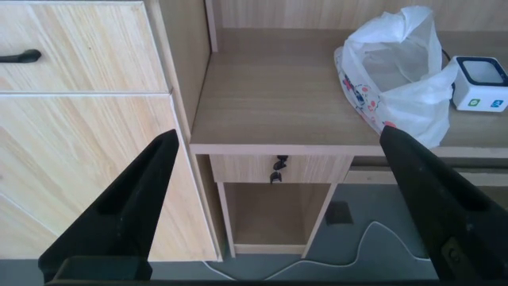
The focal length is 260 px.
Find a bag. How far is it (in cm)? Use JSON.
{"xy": [392, 67], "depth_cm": 61.3}
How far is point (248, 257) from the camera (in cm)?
98.4
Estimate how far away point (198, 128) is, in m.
0.508
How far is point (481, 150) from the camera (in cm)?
48.8
